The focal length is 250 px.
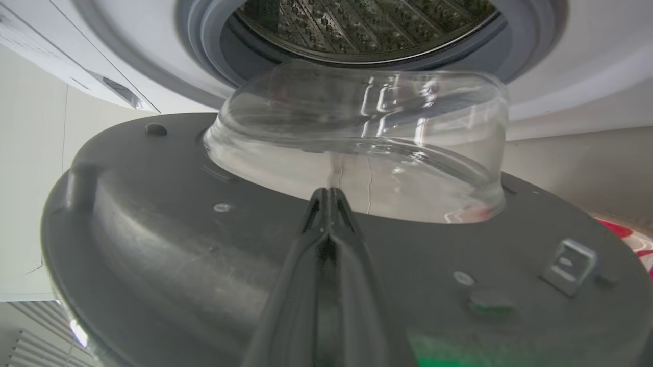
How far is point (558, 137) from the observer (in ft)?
1.57

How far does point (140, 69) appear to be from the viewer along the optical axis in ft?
0.91

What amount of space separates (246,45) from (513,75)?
0.32 m

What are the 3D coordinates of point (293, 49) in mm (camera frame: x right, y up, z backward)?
(-48, 216, -410)

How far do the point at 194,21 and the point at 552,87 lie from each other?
378 mm

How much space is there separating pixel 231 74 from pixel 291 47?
0.14 metres

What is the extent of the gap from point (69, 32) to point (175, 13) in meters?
0.10

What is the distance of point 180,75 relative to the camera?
0.32 m

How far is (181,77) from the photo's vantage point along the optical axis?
1.069 feet

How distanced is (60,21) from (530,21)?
362 mm

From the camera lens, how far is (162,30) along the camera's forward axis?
0.22 meters

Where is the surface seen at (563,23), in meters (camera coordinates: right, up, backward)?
(0.187, 0.123, -0.183)

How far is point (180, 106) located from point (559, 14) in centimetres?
45.3

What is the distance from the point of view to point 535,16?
7.02 inches

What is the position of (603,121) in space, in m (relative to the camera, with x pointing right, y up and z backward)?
(0.426, 0.092, -0.358)

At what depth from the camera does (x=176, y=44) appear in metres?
0.24

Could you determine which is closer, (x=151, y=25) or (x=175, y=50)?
(x=151, y=25)

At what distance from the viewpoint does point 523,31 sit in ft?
0.65

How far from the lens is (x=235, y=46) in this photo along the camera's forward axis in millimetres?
303
